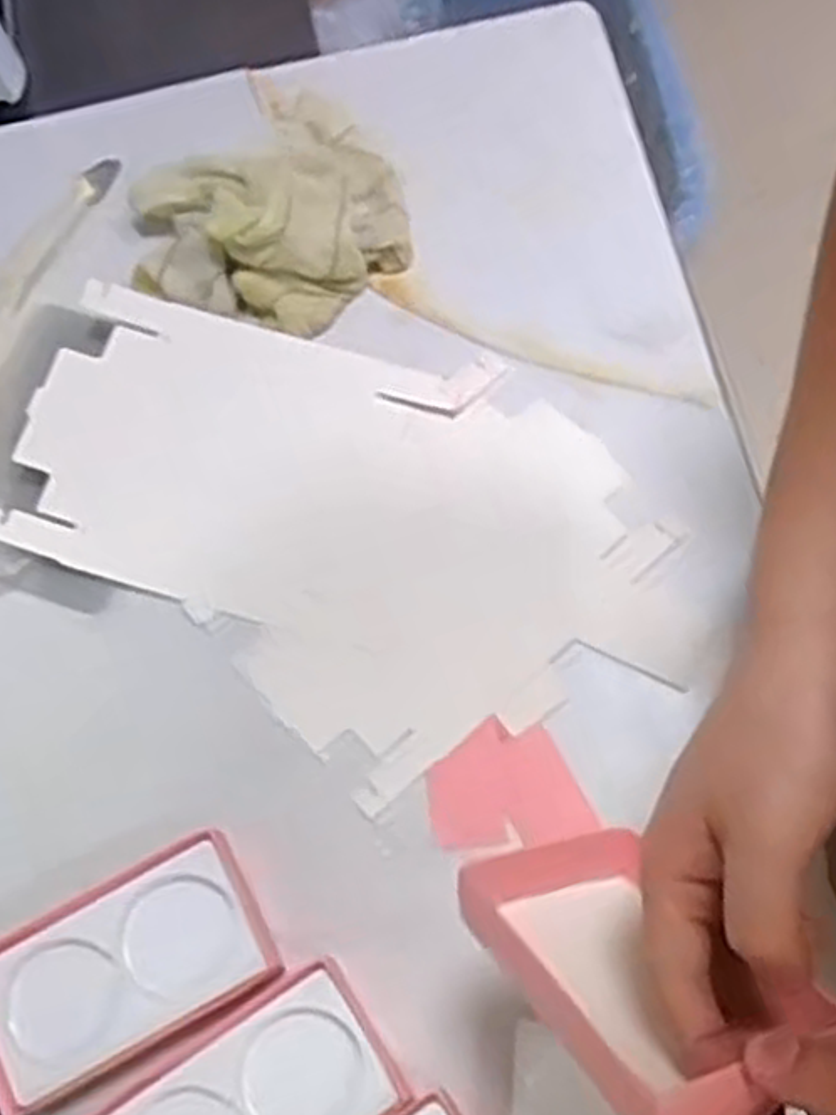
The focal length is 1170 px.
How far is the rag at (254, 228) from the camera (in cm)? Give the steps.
Endpoints: (132, 213), (408, 213)
True size ≈ 17.1 cm
Apparent size = 408 − 132 = 276 px
Depth = focal length × true size / apparent size = 1170 × 17.1 / 276 = 72.5 cm
